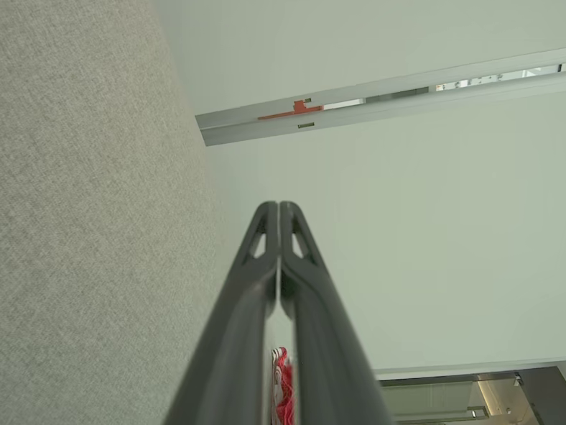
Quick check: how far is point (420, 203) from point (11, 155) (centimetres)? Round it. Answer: 83
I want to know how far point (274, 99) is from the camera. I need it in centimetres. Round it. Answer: 72
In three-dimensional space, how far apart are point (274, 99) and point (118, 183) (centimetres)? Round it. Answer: 53
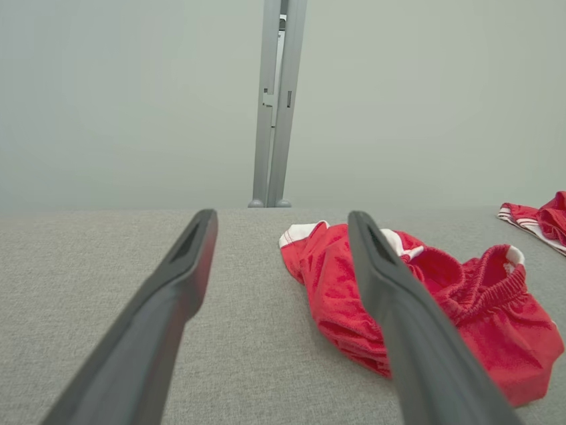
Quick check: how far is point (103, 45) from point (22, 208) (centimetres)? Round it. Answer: 41
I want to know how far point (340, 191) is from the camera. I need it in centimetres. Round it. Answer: 85
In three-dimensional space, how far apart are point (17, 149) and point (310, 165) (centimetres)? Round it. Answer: 64
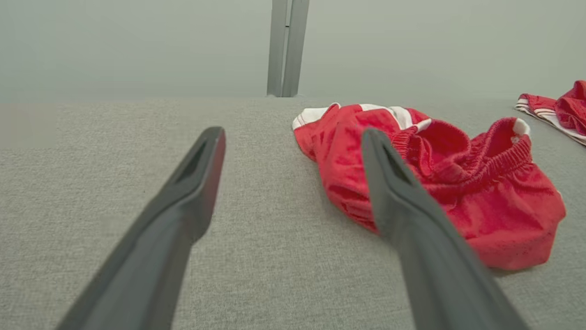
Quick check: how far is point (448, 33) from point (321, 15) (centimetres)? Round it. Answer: 33
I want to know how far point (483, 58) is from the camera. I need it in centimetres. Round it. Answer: 87
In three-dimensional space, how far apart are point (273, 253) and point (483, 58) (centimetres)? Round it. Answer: 86
